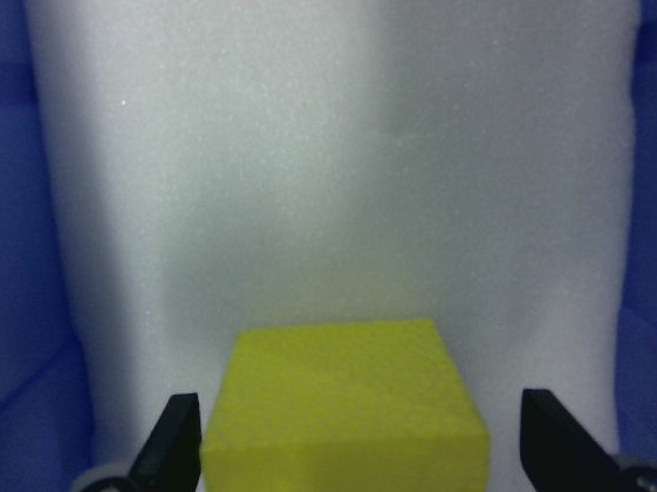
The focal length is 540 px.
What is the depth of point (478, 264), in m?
0.169
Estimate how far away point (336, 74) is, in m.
0.160
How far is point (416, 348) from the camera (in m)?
0.160
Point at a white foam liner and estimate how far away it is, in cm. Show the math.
Pixel: (322, 129)
Edge pixels: (56, 210), (628, 210)
Size in the image = 628 − 56 = 572 px
True size ≈ 17.6 cm
Distance from the camera = focal length × true size ÷ size in the image = 540 × 17.6 ÷ 572 = 16.6 cm
